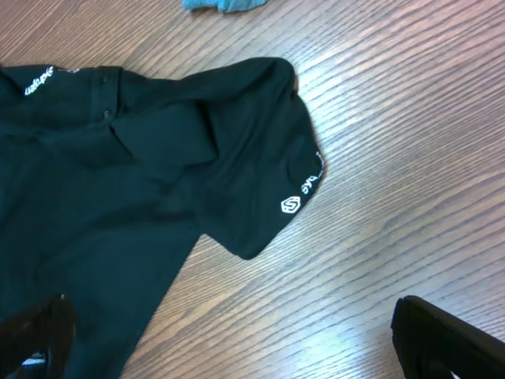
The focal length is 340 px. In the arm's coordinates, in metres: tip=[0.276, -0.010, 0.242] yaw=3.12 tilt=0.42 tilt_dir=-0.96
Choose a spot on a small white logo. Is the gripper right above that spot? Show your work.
Small white logo: pixel (290, 204)
Spot straight below the gripper: (297, 203)
Error right in the image ≈ -0.006 m
Error up in the image ≈ -0.001 m
Image right, in the arm's axes = (cos(yaw), sin(yaw)) = (cos(3.12), sin(3.12)) = (-1.000, 0.022)
Image up, in the arm's axes = (-sin(yaw), cos(yaw)) = (-0.022, -1.000)
Move = error right * image right + error up * image up = -0.006 * (-1.000, 0.022) + (-0.001) * (-0.022, -1.000) = (0.006, 0.001) m
New position = tip + move = (0.276, -0.010) + (0.006, 0.001) = (0.282, -0.009) m
Distance to move = sqrt(0.006^2 + 0.001^2) = 0.006 m
Lined up (within 0.02 m)? 0.006 < 0.02, so yes
